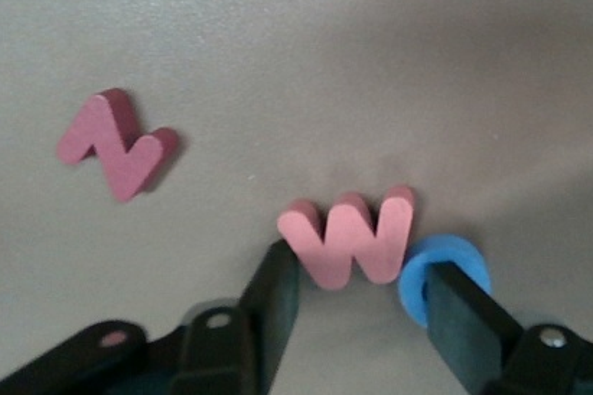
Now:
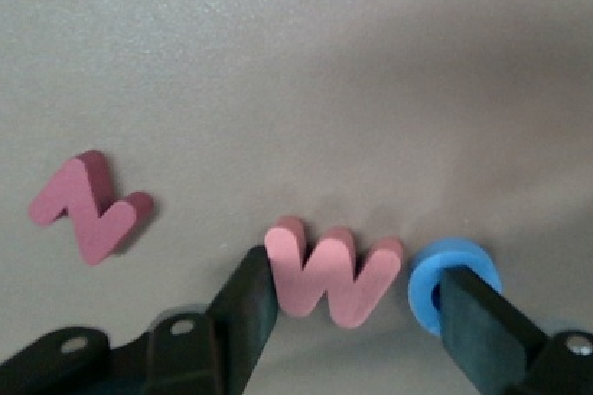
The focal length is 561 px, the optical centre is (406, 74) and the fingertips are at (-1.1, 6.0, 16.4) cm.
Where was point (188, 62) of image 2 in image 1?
[202, 14]
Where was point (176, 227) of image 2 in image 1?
[203, 161]
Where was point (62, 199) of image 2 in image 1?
[88, 137]
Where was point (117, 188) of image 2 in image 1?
[141, 123]
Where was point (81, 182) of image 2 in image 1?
[106, 119]
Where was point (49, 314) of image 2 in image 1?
[85, 257]
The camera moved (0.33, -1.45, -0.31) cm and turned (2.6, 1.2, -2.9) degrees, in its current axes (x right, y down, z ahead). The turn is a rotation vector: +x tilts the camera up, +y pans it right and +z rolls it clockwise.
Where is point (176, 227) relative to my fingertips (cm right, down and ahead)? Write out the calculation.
Same point in image 1: (203, 161)
Lens distortion: small
Without the rotation = (203, 161) rotated by (-2.6, -1.2, 2.9) degrees = (183, 177)
Parallax in y = 177 - 227 = -50 px
Pixels from centre = 177 - 74 = 103 px
Depth = (focal length * move down - pixels from centre * move ahead) / parallax = (561 * (-1.45) - 103 * (-0.31)) / (-50) = (-813.45 - (-31.93)) / (-50) = -781.52 / (-50) = 15.6 cm
Right of the camera = (x - centre x) * depth / focal length = (176 - 406) * 15.6 / 561 = -6.4 cm
Down from the camera = (y - centre y) * depth / focal length = (227 - 74) * 15.6 / 561 = 4.3 cm
From the fingertips = (right, down, depth) - fingertips = (-6.4, 4.3, 15.6) - (-1.1, 6.0, 16.4) = (-5.3, -1.7, -0.8) cm
Between the fingers? no
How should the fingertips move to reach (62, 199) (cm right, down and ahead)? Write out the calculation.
Same point in image 1: (88, 137)
Lens distortion: small
Without the rotation = (88, 137) rotated by (-2.6, -1.2, 2.9) degrees = (67, 147)
Parallax in y = 147 - 199 = -52 px
Pixels from centre = 147 - 74 = 73 px
Depth = (focal length * move down - pixels from centre * move ahead) / parallax = (561 * (-1.45) - 73 * (-0.31)) / (-52) = (-813.45 - (-22.63)) / (-52) = -790.82 / (-52) = 15.2 cm
Right of the camera = (x - centre x) * depth / focal length = (62 - 406) * 15.2 / 561 = -9.3 cm
Down from the camera = (y - centre y) * depth / focal length = (199 - 74) * 15.2 / 561 = 3.4 cm
From the fingertips = (right, down, depth) - fingertips = (-9.3, 3.4, 15.2) - (-1.1, 6.0, 16.4) = (-8.2, -2.6, -1.2) cm
Between the fingers? no
